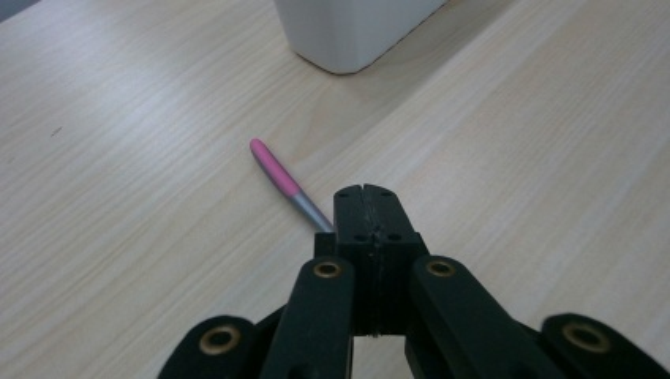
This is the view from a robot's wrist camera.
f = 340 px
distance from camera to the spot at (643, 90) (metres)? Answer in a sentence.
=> From the viewpoint of this photo, the spot at (643, 90) is 0.179 m away.
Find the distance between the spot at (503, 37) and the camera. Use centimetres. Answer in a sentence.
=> In this image, the depth of the spot at (503, 37) is roughly 21.6 cm.
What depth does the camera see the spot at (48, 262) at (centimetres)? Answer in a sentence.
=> Measured from the camera, the spot at (48, 262) is 19.1 cm away.
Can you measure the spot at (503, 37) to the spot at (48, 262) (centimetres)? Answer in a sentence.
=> Taking depth into account, the spot at (503, 37) and the spot at (48, 262) are 30.3 cm apart.
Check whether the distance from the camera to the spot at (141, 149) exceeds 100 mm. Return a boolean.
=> True
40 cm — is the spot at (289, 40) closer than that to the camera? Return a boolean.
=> True
